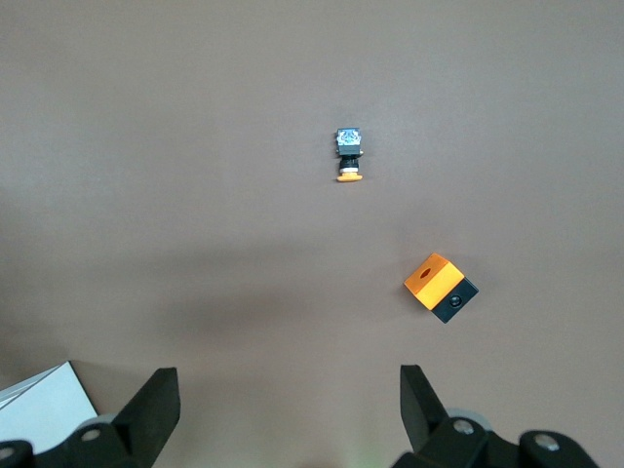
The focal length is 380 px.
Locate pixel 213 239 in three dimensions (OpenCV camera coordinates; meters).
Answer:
(-0.166, 0.006, 0.619)

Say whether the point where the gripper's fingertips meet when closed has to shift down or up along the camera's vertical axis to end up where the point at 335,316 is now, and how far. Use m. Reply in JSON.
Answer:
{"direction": "down", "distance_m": 0.077}

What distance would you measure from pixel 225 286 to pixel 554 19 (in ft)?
2.160

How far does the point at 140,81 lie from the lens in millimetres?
581

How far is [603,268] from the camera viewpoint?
62.3 cm

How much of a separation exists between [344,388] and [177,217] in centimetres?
40.7

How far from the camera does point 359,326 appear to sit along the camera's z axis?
0.641 meters

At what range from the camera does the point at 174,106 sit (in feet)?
1.925

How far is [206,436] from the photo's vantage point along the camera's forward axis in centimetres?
67.3

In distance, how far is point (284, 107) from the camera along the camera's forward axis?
58.6 cm

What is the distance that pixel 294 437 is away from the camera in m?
0.673

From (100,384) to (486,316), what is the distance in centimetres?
67.8

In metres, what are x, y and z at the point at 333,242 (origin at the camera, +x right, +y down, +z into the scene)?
(0.032, 0.011, 0.618)

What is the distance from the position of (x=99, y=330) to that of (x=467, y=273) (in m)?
0.631

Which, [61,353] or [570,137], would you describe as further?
[61,353]

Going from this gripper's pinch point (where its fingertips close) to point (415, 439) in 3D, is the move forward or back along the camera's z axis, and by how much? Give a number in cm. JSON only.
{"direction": "back", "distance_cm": 2.7}

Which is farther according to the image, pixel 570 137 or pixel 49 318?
pixel 49 318

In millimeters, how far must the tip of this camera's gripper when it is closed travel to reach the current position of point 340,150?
449

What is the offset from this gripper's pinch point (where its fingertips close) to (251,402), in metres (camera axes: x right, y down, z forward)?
(-0.101, 0.234, 0.499)

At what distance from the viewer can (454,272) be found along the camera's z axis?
54.8 centimetres

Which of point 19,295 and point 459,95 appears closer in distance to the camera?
point 459,95

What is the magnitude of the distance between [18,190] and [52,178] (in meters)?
0.061

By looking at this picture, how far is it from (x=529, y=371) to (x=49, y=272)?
83.9cm

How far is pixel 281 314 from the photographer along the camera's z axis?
25.11 inches

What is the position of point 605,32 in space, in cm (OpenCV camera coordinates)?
(44.1, -30.7, 56.8)
